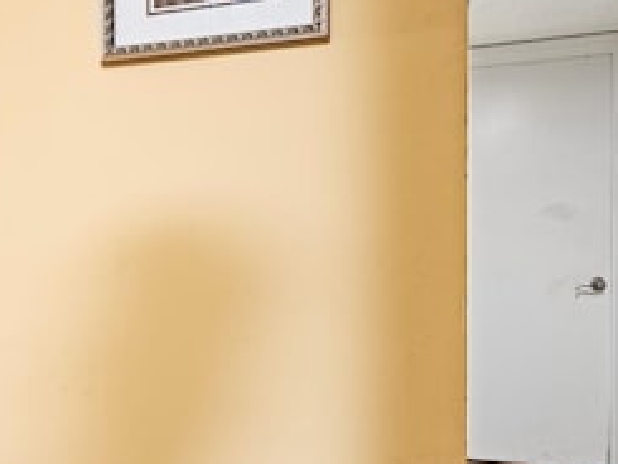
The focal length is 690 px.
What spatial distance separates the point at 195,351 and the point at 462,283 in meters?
0.41

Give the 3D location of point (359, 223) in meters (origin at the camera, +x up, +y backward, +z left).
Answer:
(0.01, -1.08, -0.06)

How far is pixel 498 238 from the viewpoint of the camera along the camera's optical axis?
4002 millimetres

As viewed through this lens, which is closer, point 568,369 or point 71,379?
point 71,379

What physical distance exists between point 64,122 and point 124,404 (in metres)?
0.50

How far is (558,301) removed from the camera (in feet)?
13.0

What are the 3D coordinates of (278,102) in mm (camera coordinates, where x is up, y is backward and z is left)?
(201, -1108, 56)

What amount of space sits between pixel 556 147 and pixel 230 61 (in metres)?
3.17

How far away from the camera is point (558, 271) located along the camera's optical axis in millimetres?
3953

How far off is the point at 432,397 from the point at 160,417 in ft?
1.39

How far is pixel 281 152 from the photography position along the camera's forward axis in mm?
1105

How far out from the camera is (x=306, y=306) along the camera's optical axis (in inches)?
42.8

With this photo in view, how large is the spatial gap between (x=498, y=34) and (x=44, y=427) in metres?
3.34

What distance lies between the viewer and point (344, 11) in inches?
43.3

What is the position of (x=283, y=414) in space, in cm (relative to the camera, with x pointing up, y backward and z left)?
(-28, -108, 5)

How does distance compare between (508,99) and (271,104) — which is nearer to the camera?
(271,104)

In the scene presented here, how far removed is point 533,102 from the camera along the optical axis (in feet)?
13.2

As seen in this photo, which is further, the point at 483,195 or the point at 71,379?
the point at 483,195

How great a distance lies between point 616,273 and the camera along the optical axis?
3894 mm

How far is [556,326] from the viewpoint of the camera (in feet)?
12.9

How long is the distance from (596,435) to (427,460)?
125 inches
